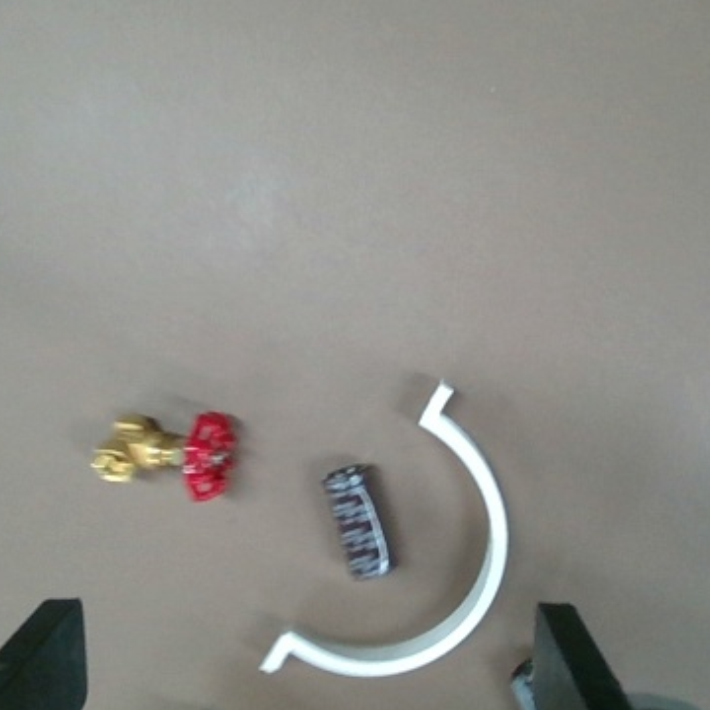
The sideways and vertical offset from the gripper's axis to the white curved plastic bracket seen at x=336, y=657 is 0.003 m to the left and 0.139 m down.
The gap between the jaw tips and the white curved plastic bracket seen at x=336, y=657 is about 0.305 m.
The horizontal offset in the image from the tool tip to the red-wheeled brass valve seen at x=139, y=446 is 0.116 m to the left.
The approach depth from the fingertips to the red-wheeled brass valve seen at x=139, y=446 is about 0.275 m.
